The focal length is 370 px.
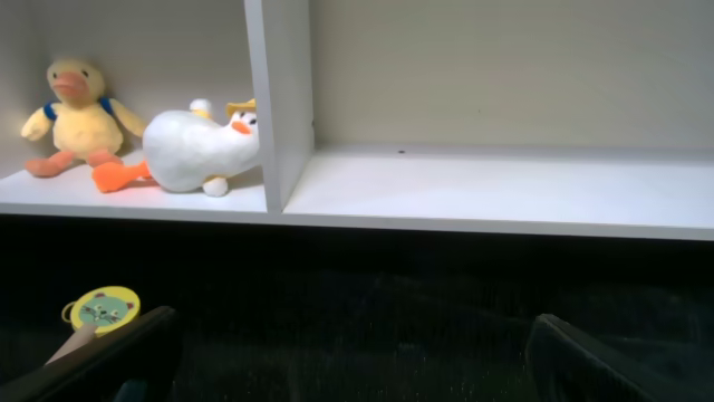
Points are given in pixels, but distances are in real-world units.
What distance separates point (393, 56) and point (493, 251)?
25.0 centimetres

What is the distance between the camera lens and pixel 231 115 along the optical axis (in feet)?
1.112

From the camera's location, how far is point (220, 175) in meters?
0.337

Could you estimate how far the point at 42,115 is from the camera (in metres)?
0.392

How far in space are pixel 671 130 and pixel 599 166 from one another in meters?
0.112

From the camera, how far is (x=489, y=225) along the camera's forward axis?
306 mm

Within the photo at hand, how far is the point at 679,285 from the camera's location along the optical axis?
1.201ft

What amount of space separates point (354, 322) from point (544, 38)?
1.165 ft

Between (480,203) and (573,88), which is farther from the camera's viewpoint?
(573,88)

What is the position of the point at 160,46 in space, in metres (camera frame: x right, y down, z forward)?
(-0.218, -0.177, 0.405)

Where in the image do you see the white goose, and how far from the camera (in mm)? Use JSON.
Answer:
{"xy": [195, 151], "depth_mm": 320}

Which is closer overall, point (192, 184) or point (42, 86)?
point (192, 184)

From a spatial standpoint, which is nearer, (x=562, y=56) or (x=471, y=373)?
(x=471, y=373)

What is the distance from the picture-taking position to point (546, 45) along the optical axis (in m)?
0.393

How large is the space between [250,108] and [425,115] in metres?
0.209

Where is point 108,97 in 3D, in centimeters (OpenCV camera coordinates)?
(-29.2, -12.7, 43.0)

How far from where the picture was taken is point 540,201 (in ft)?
1.086

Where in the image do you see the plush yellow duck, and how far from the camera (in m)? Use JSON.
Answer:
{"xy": [77, 117], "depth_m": 0.387}

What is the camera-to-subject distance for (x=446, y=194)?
0.343 m
